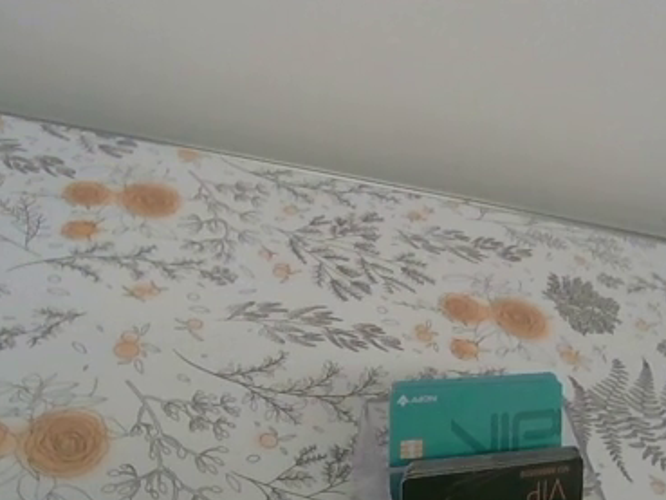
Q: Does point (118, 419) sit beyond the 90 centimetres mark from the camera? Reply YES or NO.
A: NO
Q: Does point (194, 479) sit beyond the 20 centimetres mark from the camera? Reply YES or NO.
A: YES
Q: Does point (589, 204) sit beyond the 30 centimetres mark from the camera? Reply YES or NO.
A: YES
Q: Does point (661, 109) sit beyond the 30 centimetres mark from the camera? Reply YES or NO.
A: YES
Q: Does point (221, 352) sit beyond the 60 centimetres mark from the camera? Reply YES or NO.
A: NO
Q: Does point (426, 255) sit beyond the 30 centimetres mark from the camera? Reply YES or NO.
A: YES
